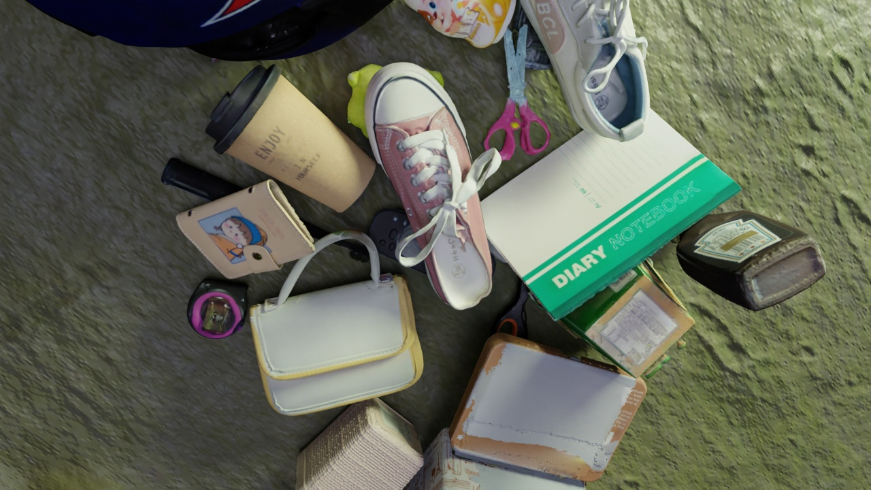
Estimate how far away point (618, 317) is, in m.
0.568
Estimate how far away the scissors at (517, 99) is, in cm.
60.5
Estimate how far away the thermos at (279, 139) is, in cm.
56.5
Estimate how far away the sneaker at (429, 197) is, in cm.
56.5
